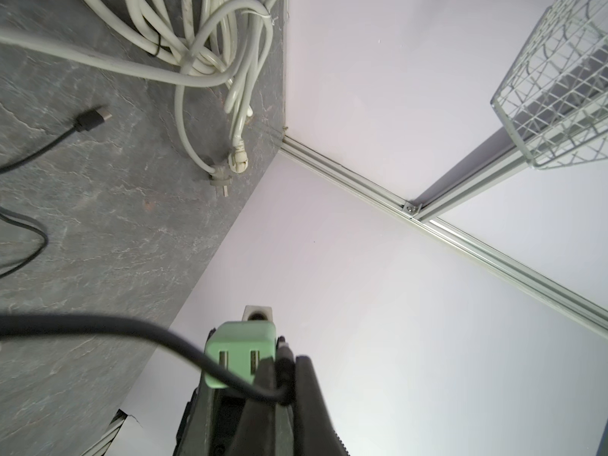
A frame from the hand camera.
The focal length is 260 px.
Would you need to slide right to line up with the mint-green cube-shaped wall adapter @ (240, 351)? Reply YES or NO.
NO.
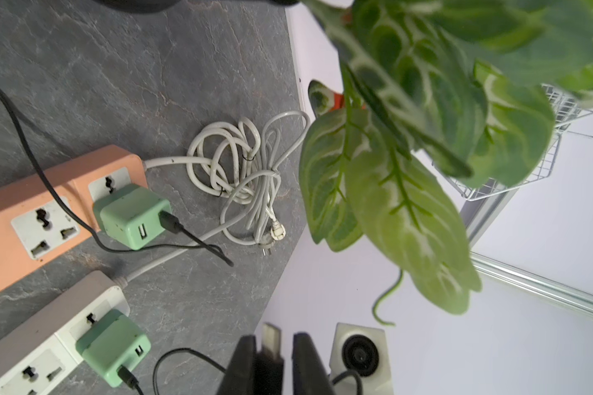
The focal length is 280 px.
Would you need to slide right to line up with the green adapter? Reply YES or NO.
NO.
